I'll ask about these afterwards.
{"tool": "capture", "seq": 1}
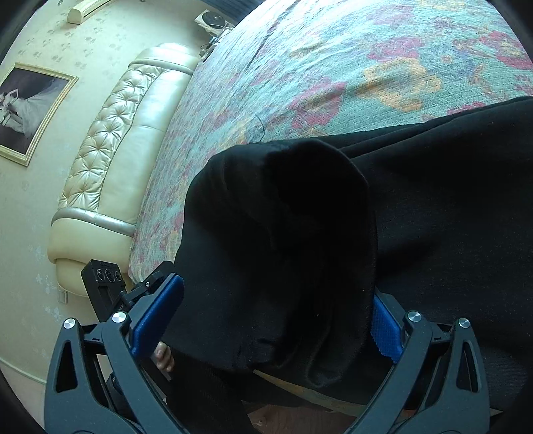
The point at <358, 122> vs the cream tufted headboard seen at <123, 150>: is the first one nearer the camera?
yes
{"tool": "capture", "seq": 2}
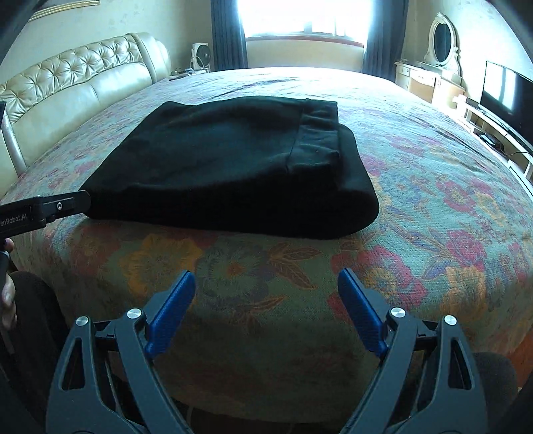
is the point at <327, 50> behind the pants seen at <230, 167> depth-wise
yes
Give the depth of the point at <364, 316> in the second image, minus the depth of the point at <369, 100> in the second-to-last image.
-7.4 cm
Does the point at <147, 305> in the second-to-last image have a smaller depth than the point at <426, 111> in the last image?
yes
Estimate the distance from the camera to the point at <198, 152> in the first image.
about 48.2 cm
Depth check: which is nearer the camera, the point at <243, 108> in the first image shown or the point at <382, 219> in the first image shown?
the point at <382, 219> in the first image shown
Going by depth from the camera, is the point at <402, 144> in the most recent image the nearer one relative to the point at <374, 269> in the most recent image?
no
